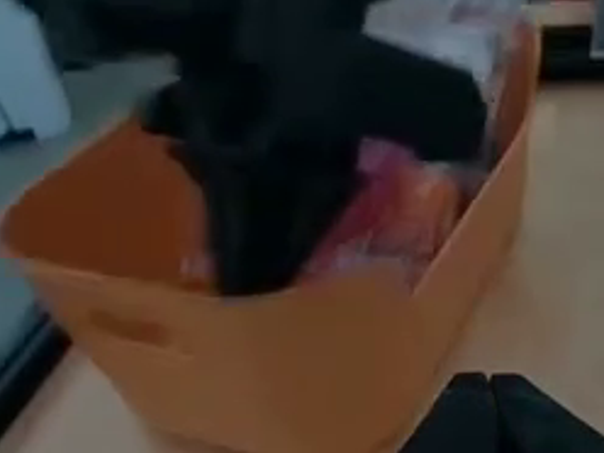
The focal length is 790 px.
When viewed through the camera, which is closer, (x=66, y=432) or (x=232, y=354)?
(x=232, y=354)

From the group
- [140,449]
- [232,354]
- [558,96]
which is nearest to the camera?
[232,354]

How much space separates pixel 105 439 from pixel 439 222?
0.205 metres

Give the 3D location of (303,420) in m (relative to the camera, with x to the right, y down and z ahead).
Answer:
(0.001, 0.079, 0.320)

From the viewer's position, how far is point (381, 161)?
33.2 centimetres

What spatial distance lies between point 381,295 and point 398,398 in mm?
64

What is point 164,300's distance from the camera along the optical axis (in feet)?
0.960

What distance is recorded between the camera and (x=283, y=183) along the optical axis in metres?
0.287

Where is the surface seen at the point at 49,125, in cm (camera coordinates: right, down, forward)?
(-82.1, -33.0, 278.9)

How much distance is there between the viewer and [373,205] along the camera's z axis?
12.92 inches

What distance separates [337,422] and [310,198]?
0.320ft

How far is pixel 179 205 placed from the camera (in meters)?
0.429

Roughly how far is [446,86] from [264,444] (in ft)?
0.604

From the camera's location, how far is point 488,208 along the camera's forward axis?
375 mm

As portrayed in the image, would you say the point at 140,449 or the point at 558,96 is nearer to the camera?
the point at 140,449

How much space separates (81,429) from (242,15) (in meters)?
0.249

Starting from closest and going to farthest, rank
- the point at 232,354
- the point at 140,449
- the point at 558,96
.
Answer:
the point at 232,354 < the point at 140,449 < the point at 558,96

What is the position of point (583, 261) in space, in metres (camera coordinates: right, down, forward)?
(0.161, 0.020, 0.433)

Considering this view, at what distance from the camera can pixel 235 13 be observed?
10.49 inches

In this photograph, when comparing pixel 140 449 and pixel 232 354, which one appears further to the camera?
pixel 140 449

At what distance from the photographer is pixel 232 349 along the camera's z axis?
0.974ft

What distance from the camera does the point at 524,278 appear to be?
1.421 ft

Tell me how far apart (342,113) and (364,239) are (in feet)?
0.354
